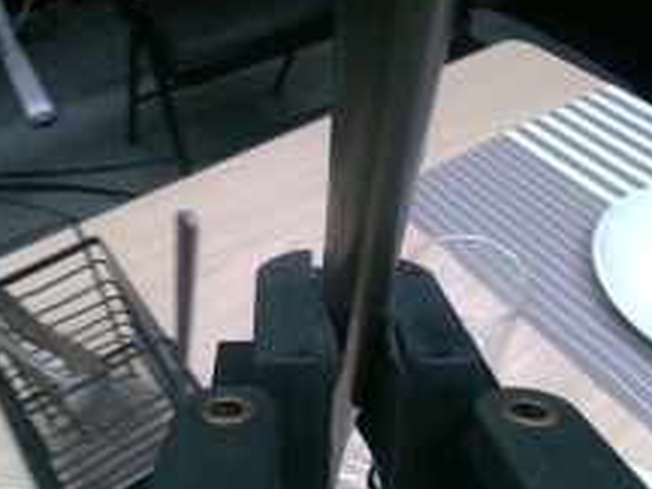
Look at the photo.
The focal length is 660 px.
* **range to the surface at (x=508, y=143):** 63.0 centimeters
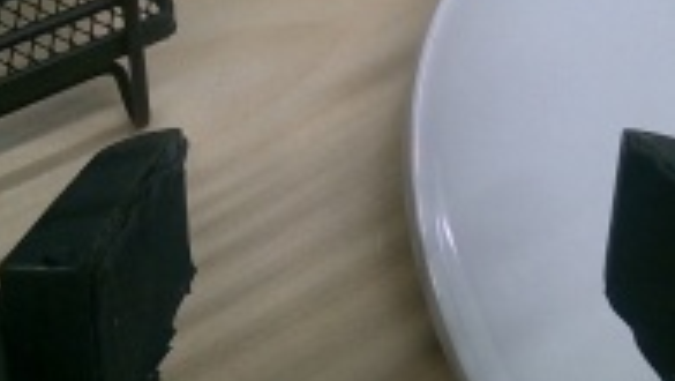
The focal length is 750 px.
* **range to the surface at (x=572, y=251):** 15.4 centimeters
